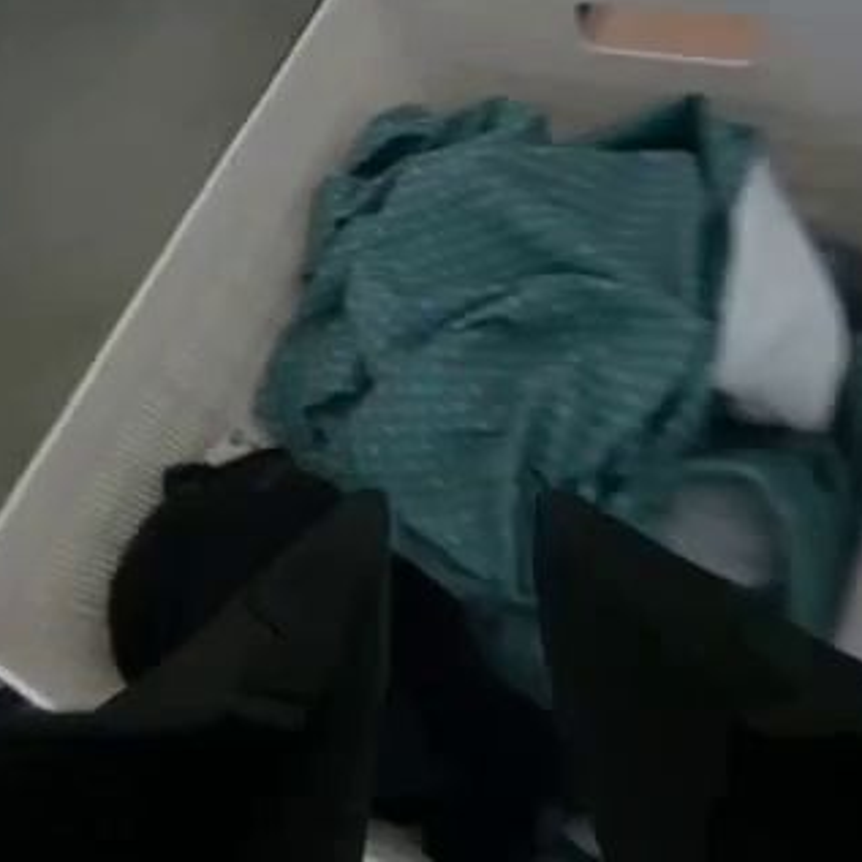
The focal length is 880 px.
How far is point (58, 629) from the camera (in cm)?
34.6
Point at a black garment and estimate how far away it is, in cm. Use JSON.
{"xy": [466, 784], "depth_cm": 31.3}
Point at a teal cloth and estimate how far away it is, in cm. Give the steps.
Pixel: (490, 376)
Edge pixels: (364, 133), (833, 614)
Apparent span = √((833 − 364)² + (614 − 133)²) = 672 px
Actual span ≈ 29.4 cm
Distance = focal length × actual span / apparent span = 880 × 29.4 / 672 = 38.5 cm
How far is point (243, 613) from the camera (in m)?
0.073
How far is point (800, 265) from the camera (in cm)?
35.0
